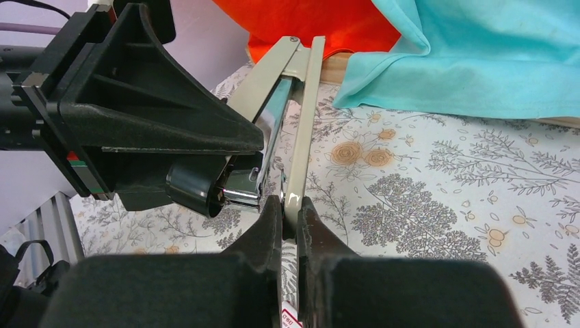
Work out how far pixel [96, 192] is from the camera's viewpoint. 155 millimeters
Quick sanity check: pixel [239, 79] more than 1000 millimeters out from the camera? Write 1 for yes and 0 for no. 0
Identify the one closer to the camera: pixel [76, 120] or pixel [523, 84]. pixel [76, 120]
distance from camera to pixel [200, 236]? 363 millimeters
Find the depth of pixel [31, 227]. 510 millimeters
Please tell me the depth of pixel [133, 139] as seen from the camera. 126 millimeters
